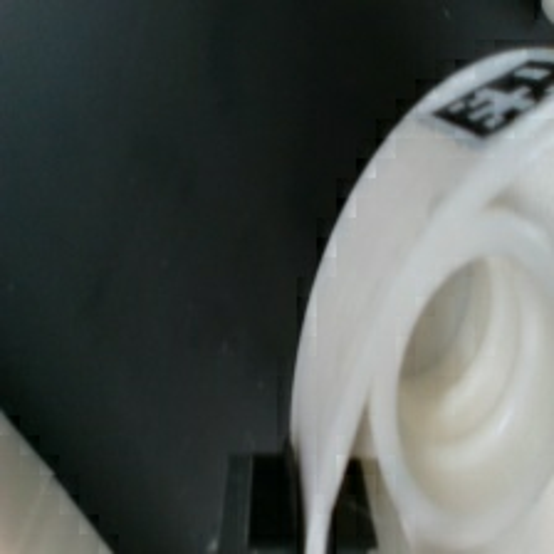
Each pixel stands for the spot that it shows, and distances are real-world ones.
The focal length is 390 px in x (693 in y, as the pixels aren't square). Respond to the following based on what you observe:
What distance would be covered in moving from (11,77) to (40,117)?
1.1 cm

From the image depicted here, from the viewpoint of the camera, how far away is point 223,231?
13.5 cm

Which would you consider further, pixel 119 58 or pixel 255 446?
pixel 255 446

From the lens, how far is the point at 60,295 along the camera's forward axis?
136 mm

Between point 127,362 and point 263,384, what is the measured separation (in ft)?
0.162

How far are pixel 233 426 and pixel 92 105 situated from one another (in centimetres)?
7.9

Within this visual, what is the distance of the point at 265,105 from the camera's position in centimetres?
12.8

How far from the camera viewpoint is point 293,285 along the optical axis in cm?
14.0

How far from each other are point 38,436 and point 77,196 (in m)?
0.055

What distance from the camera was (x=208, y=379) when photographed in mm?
145

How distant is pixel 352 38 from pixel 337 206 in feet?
0.102

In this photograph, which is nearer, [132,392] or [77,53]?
[77,53]

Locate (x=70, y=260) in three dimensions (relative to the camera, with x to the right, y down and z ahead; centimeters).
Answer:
(-7.2, -0.2, 13.4)

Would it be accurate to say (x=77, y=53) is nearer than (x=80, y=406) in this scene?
Yes

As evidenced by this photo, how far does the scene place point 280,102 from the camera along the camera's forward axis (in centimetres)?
12.8

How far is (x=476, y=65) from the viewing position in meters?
0.127

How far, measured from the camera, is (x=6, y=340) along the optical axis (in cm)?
13.8

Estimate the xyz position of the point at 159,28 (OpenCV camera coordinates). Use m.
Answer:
(-0.038, -0.043, 0.122)

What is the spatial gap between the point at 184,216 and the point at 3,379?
0.074 metres

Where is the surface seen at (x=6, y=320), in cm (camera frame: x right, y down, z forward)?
(-9.6, 0.9, 13.7)

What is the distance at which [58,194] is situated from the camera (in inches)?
5.11
